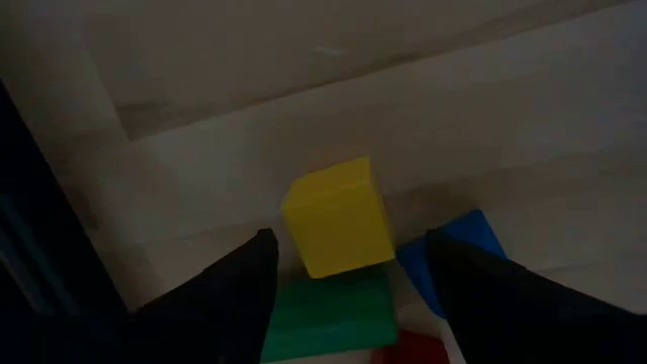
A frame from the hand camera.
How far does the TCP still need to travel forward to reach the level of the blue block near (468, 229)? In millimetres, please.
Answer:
10 mm
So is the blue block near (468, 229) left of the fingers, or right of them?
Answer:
right
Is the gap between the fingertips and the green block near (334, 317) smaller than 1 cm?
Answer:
no
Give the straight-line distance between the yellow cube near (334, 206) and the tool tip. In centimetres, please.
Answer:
1.7 cm
